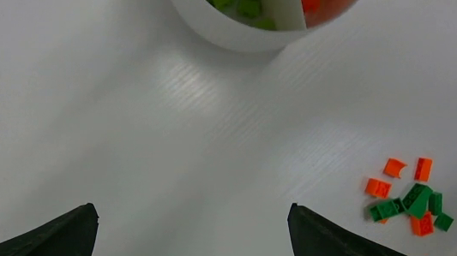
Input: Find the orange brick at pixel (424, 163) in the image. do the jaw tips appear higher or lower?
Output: In the image, the jaw tips appear lower than the orange brick at pixel (424, 163).
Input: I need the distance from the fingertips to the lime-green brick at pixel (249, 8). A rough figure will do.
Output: The lime-green brick at pixel (249, 8) is 19 cm away.
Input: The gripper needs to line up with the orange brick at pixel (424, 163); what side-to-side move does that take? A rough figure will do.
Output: From here, 23 cm to the right.
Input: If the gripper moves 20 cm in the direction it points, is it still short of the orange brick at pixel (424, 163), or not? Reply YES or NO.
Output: NO
